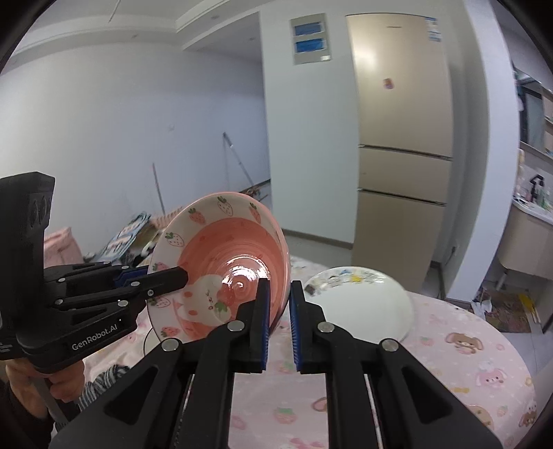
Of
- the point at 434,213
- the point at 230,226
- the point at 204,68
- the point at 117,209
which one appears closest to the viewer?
the point at 230,226

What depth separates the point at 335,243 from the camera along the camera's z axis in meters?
1.968

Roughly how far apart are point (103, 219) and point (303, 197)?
2144mm

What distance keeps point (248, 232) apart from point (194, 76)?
3086 millimetres

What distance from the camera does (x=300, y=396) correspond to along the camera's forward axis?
0.225 metres

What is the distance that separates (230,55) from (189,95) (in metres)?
1.093

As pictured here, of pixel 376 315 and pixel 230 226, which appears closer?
pixel 230 226

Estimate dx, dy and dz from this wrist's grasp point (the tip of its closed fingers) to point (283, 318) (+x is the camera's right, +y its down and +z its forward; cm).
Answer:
(1.4, 12.5, 23.7)

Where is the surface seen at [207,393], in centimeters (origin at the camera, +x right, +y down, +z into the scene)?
(-2.0, 4.9, 4.8)

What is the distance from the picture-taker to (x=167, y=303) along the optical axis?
15.9 centimetres

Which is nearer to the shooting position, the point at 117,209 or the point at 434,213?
the point at 434,213

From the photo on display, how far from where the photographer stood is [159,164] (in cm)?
220.5

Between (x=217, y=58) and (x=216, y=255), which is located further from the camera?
(x=217, y=58)

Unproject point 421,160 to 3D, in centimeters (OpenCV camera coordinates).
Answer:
(74.2, -35.9, 85.2)

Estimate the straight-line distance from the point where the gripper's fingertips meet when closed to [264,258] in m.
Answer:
0.049

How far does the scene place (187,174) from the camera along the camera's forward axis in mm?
2599

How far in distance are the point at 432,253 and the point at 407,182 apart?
1.488 ft

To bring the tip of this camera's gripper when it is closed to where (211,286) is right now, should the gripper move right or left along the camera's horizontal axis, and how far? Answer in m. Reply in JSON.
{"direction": "left", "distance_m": 0.060}

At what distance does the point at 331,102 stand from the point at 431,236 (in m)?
1.219

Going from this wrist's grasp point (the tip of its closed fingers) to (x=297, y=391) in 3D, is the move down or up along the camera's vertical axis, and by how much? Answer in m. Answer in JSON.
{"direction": "down", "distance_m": 0.189}

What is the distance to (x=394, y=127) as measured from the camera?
0.863m

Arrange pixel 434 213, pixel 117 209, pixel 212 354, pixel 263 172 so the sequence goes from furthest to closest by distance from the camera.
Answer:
pixel 263 172, pixel 117 209, pixel 434 213, pixel 212 354

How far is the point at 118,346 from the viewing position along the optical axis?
27.0 centimetres

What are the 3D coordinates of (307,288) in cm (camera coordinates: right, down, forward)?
(5.7, 10.6, 37.3)

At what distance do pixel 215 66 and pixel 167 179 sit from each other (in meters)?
1.847

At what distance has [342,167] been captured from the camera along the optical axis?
162.5cm

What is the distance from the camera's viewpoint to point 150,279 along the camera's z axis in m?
0.144
